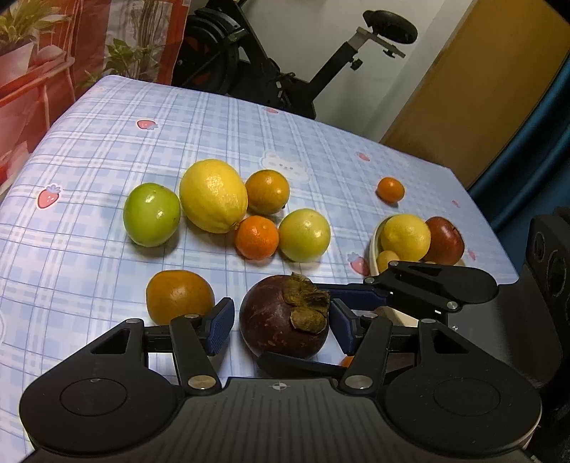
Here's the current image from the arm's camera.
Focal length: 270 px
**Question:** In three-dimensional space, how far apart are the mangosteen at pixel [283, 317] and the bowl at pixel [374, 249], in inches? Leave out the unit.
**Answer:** 5.6

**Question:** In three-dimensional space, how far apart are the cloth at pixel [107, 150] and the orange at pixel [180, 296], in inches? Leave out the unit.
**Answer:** 7.4

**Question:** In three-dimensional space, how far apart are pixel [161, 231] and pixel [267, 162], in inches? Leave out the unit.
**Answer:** 6.4

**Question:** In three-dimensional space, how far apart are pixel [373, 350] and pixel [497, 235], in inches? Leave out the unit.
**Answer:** 28.5

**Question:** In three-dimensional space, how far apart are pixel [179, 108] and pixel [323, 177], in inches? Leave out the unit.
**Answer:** 8.2

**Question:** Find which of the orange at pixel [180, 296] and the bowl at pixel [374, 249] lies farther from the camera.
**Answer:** bowl

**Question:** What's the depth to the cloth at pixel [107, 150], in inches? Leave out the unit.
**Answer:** 8.4

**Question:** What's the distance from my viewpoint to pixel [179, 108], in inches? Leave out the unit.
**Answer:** 11.8

